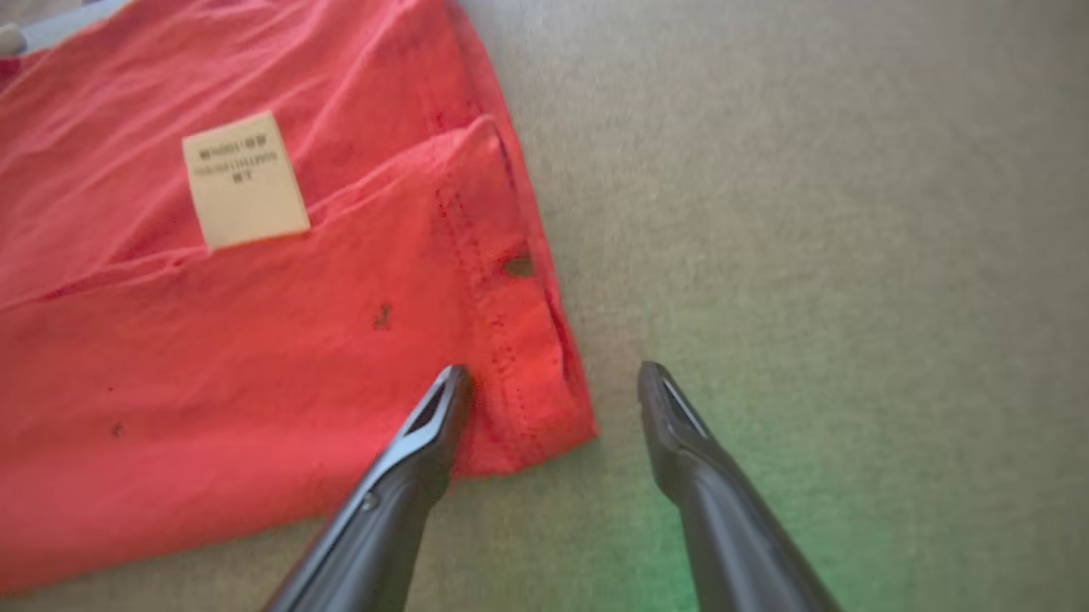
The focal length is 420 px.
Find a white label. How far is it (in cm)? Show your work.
Location: (245, 181)
Edge pixels: (223, 125), (259, 239)
Apparent size = √((259 − 223)² + (239 − 125)²) = 120 px
True size ≈ 3.2 cm
Distance from the camera = focal length × true size ÷ apparent size = 420 × 3.2 ÷ 120 = 11.2 cm
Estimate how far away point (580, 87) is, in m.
0.15
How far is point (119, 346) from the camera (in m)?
0.12
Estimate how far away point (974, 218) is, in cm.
11.8
